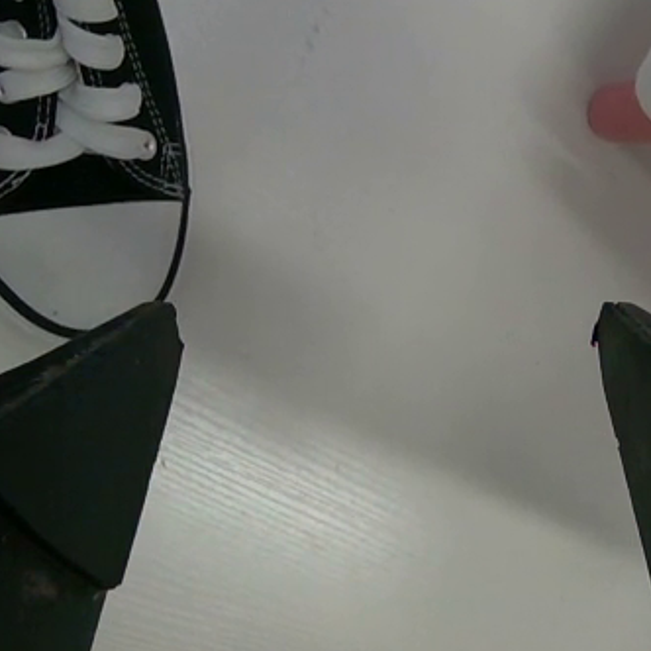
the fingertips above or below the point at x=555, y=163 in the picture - Below.
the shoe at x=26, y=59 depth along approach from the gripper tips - 10 centimetres.
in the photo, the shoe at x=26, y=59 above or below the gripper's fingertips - Above.
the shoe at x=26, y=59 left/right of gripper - Left.
